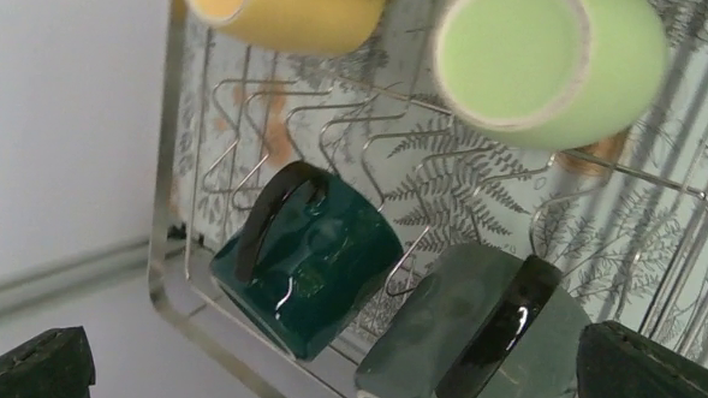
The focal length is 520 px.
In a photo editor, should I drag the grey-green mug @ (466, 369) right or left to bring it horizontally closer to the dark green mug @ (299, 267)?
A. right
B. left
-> B
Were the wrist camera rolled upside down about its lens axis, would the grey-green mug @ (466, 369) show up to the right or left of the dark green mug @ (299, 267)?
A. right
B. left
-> B
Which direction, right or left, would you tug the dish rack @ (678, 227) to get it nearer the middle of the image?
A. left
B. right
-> A
